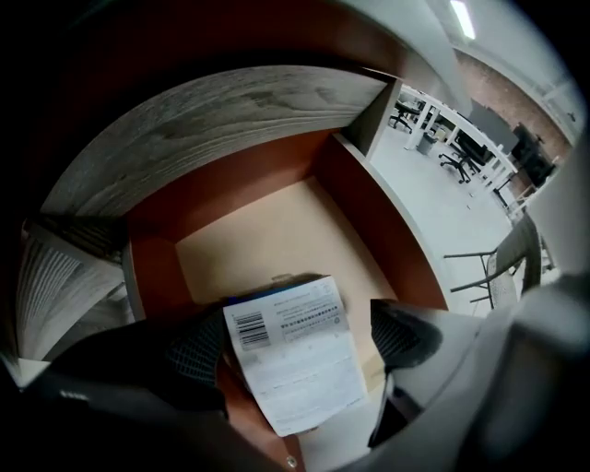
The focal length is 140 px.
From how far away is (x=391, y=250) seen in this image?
0.116 metres

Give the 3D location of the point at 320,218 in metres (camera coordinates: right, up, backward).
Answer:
(0.025, 0.019, -0.148)

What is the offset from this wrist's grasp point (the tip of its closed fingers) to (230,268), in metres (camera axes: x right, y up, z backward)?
(-0.069, 0.023, -0.011)

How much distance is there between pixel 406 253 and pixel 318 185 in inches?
4.66

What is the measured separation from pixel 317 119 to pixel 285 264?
122 millimetres

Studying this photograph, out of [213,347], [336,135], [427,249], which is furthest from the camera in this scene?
[336,135]

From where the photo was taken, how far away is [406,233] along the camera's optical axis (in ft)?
0.311

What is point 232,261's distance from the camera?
0.406 feet

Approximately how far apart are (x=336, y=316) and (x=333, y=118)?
0.148m

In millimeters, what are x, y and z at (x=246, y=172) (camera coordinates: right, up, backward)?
(-41, 52, -104)

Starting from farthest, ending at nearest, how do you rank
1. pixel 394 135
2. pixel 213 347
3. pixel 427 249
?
1. pixel 394 135
2. pixel 427 249
3. pixel 213 347

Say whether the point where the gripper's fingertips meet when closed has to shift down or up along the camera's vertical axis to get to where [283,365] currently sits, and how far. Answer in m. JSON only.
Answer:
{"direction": "down", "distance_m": 0.036}

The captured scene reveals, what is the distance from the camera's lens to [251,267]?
124 mm

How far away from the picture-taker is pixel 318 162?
14.5 cm

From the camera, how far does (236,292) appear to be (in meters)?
0.115

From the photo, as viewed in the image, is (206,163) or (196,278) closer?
(206,163)

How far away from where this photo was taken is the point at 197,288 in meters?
0.111

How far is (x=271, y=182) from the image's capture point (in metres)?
0.135

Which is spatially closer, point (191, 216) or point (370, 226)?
point (191, 216)

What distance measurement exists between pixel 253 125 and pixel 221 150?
2.4 cm

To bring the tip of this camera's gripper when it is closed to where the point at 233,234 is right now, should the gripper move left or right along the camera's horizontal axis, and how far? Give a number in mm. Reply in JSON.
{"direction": "left", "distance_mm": 71}

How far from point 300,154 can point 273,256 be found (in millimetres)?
99

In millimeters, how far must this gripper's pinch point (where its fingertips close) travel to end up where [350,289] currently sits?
48

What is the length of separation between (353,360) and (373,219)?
0.120 meters

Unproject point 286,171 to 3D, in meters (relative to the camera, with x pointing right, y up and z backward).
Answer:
(-0.011, 0.065, -0.131)

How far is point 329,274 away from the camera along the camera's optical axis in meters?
0.130

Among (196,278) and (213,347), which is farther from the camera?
(196,278)
